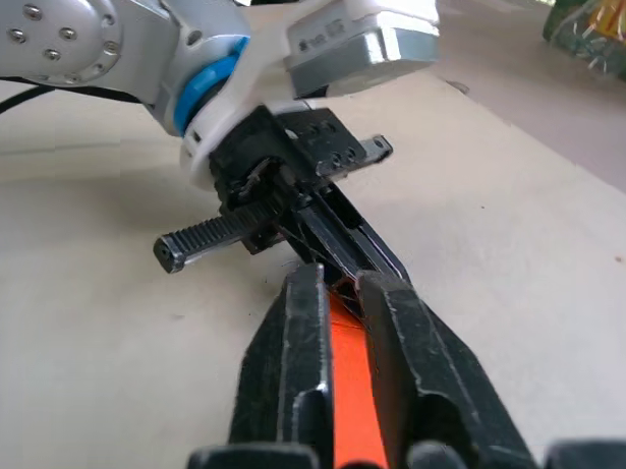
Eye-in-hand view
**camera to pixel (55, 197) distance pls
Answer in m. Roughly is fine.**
0.22

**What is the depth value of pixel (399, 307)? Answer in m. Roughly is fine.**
0.08

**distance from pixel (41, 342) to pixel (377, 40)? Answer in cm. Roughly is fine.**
17

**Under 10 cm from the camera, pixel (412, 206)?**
no

